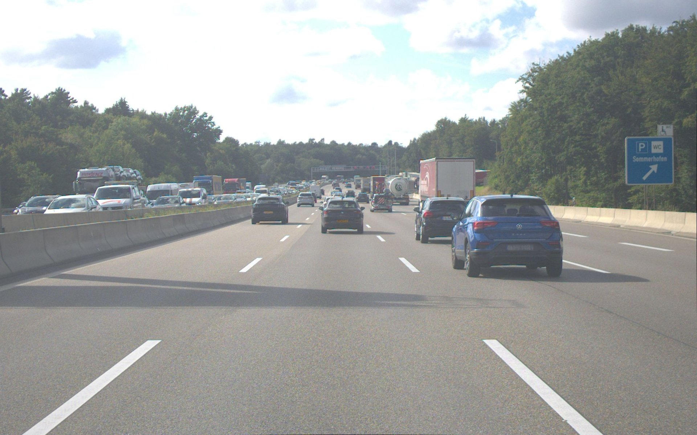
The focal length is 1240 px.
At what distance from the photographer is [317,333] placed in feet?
45.6

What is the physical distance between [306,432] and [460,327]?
6656 millimetres

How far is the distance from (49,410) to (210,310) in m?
7.84

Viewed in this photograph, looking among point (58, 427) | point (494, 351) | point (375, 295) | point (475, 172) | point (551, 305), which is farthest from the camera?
point (475, 172)

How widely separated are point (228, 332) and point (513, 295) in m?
6.41

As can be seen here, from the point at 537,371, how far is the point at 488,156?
224 ft

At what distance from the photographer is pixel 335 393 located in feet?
31.8

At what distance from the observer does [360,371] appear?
1089 cm

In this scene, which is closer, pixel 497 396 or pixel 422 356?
pixel 497 396

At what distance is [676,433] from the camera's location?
8091 mm

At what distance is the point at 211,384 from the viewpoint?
10.1m

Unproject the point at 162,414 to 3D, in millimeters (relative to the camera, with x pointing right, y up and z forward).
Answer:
(-1277, -1397, 8654)

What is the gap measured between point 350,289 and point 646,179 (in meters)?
47.4

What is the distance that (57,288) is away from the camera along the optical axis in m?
20.6

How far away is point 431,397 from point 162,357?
322cm

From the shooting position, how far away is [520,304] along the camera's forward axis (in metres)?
17.6

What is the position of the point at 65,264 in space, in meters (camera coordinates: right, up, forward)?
(-6.11, -1.11, 27.12)

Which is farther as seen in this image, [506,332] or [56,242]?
[56,242]

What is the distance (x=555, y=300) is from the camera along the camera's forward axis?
59.6ft

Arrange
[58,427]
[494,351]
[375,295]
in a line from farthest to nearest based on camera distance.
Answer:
[375,295] → [494,351] → [58,427]

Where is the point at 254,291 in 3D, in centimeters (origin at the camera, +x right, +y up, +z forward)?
(-147, -124, 1982)

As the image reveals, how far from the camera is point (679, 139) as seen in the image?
64988 mm

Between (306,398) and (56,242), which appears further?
(56,242)
